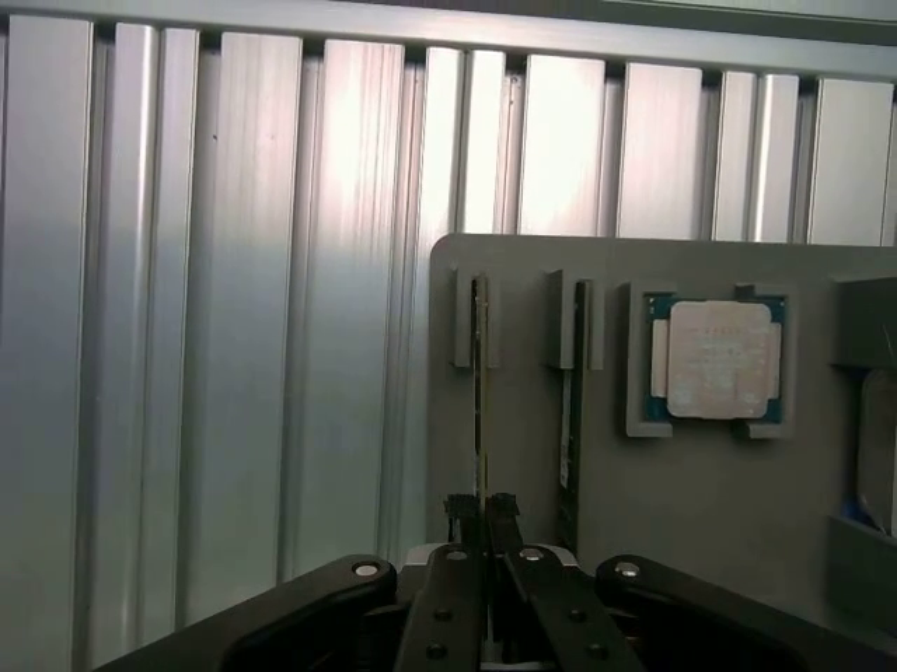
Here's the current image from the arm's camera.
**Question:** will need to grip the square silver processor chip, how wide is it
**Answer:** About 0.040 meters

